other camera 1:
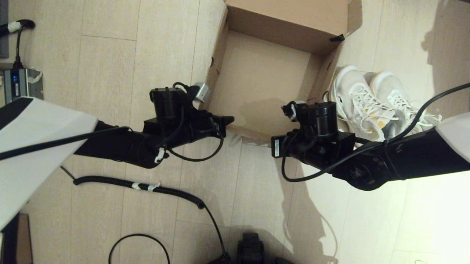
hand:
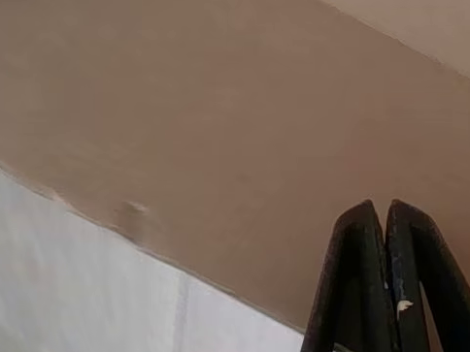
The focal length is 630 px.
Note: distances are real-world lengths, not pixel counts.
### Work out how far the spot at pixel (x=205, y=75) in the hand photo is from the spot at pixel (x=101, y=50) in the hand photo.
0.029 m.

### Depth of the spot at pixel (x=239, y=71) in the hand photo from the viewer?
0.185 m.

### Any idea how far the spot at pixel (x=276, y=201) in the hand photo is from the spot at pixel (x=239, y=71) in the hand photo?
0.044 m.

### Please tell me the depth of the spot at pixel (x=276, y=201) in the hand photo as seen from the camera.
0.161 m.

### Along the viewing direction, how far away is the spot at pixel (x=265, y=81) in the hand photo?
0.183 m.

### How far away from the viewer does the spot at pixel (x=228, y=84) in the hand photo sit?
0.184 m.

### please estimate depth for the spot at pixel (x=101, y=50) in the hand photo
0.187 m.

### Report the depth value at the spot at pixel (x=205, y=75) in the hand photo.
0.185 m.

